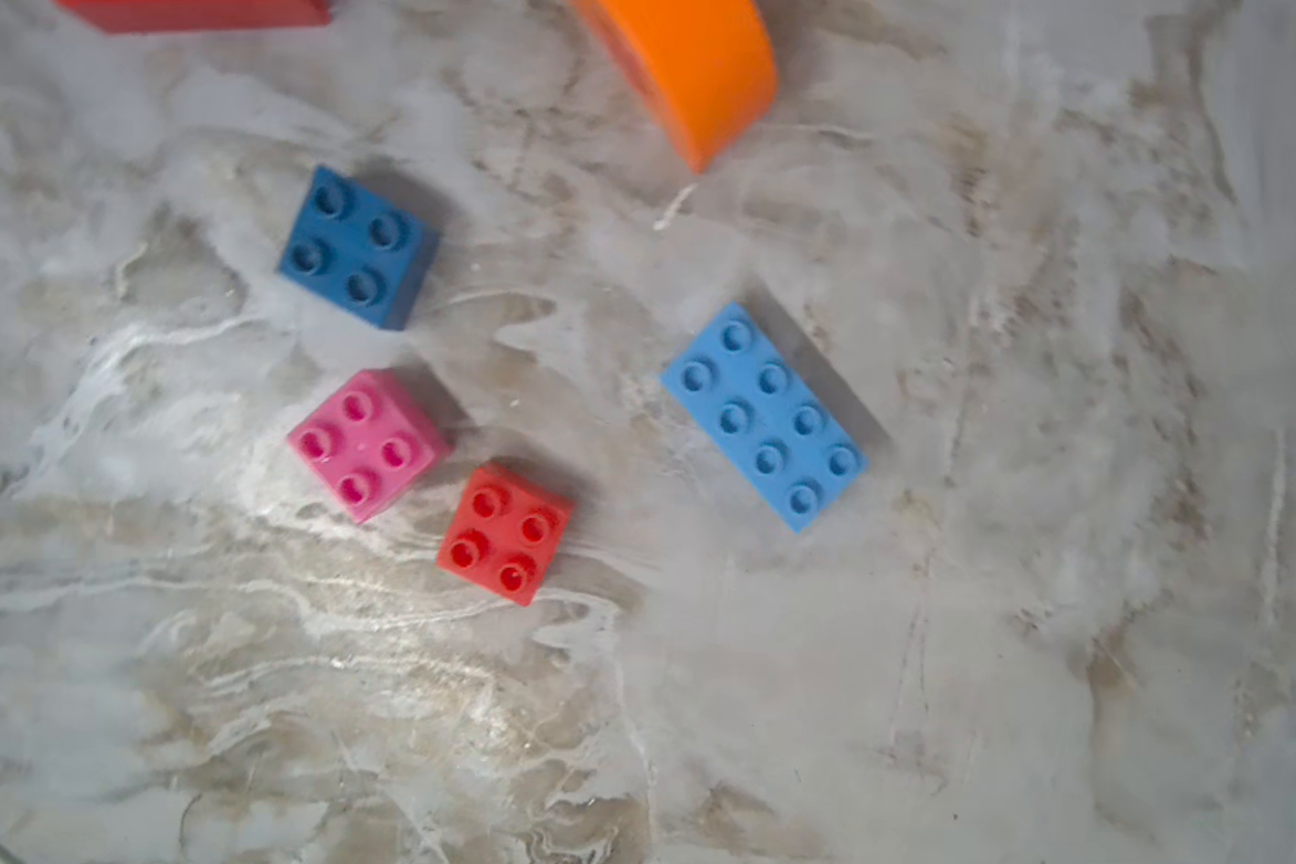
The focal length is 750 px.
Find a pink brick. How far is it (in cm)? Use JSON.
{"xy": [367, 441], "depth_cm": 22.3}
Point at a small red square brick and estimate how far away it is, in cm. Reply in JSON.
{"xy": [506, 524], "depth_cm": 23.1}
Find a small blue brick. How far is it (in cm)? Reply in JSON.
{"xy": [757, 409], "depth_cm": 22.9}
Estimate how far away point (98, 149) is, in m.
0.220
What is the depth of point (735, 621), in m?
0.262
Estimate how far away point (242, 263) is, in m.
0.229
